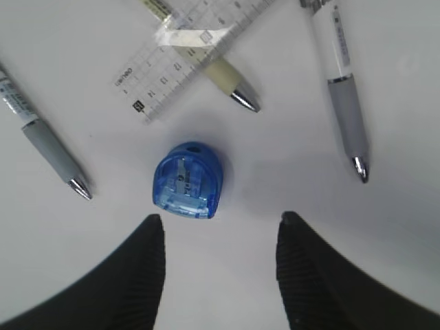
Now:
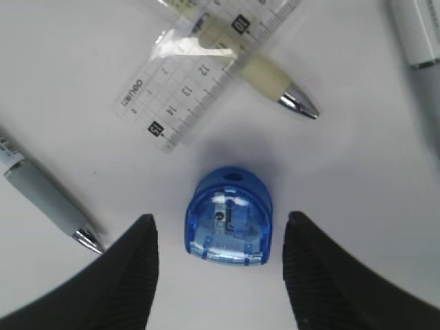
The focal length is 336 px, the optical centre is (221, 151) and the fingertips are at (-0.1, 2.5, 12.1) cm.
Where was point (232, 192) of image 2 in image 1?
[191, 160]
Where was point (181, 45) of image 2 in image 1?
[162, 46]
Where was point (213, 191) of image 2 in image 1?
[176, 158]
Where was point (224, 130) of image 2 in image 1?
[191, 114]
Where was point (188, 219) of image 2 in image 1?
[156, 178]
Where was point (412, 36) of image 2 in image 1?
[329, 58]
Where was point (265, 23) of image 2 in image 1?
[224, 37]
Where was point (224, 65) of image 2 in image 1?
[192, 65]
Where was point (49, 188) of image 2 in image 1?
[55, 143]
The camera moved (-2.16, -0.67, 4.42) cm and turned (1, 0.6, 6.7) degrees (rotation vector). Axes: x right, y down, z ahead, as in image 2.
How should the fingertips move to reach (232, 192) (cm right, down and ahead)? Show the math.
Match in image 1: (191, 160)
Lens distortion: small
With the camera's turn undone = (191, 160) rotated by (-1, -0.6, -6.7) degrees = (189, 170)
Disparity in x = 189 - 232 = -43 px
Pixels from centre = 189 - 221 = -32 px
Depth = (focal length · move right - pixels from centre · move ahead) / disparity = (336 · (-2.16) - (-32) · 4.42) / (-43) = (-725.76 - (-141.44)) / (-43) = -584.32 / (-43) = 13.6 cm
Right of the camera = (x - centre x) · depth / focal length = (232 - 221) · 13.6 / 336 = 0.4 cm
Down from the camera = (y - centre y) · depth / focal length = (192 - 151) · 13.6 / 336 = 1.7 cm
From the fingertips = (right, down, depth) - fingertips = (0.4, 1.7, 13.6) - (-0.1, 2.5, 12.1) = (0.5, -0.8, 1.5) cm
If I closed now, would that point be between the fingertips? no
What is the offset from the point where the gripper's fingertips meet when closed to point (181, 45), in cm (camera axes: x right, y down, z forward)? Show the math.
Match in image 1: (162, 46)
Lens distortion: small
With the camera's turn undone = (162, 46) rotated by (-1, -0.6, -6.7) degrees = (147, 60)
Disparity in x = 147 - 181 = -34 px
Pixels from centre = 147 - 221 = -74 px
Depth = (focal length · move right - pixels from centre · move ahead) / disparity = (336 · (-2.16) - (-74) · 4.42) / (-34) = (-725.76 - (-327.08)) / (-34) = -398.68 / (-34) = 11.7 cm
Right of the camera = (x - centre x) · depth / focal length = (181 - 221) · 11.7 / 336 = -1.4 cm
Down from the camera = (y - centre y) · depth / focal length = (45 - 151) · 11.7 / 336 = -3.7 cm
From the fingertips = (right, down, depth) - fingertips = (-1.4, -3.7, 11.7) - (-0.1, 2.5, 12.1) = (-1.3, -6.2, -0.4) cm
If I closed now, would that point be between the fingertips? no
